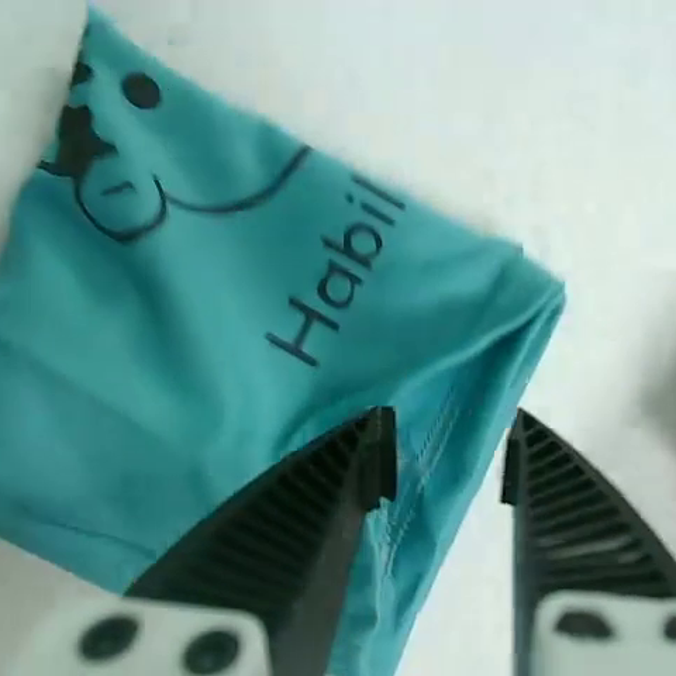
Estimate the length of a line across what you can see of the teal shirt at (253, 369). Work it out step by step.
Physical size ≈ 17.5 cm
Endpoints: (3, 251), (482, 477)
Size in the image = √((482 − 3)² + (477 − 251)²) = 530 px
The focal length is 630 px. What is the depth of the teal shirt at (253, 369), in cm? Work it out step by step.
Distance = focal length × physical size / size in the image = 630 × 17.5 / 530 = 20.8 cm
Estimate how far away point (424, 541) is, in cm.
21.3
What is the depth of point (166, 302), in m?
0.21
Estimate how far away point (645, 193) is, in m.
0.24
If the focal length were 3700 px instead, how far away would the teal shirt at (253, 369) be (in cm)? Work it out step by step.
Distance = focal length × physical size / size in the image = 3700 × 17.5 / 530 = 122.2 cm
